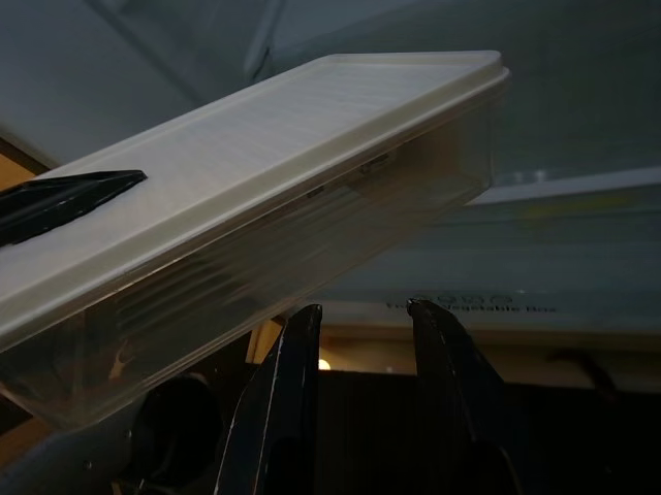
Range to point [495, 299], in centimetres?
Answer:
around 38.3cm
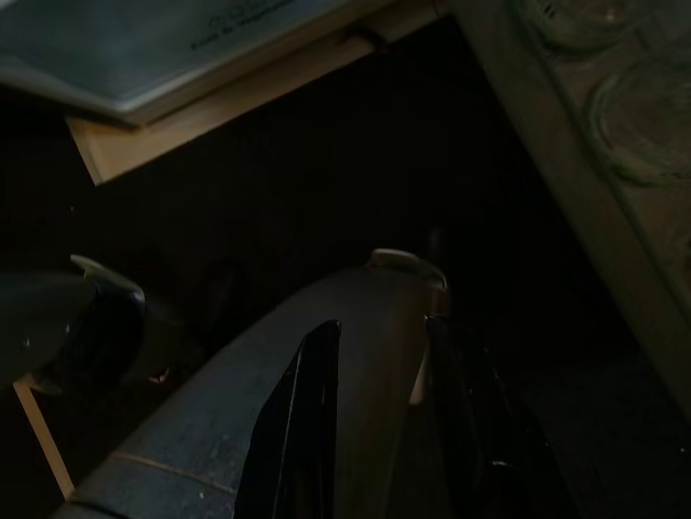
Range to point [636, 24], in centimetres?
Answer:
around 18.2cm
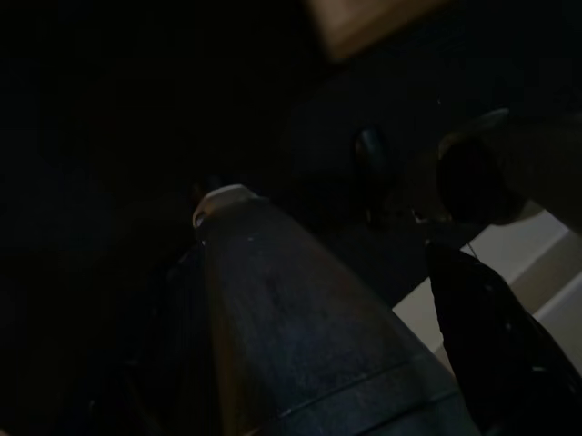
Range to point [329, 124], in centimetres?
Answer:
around 65.9cm
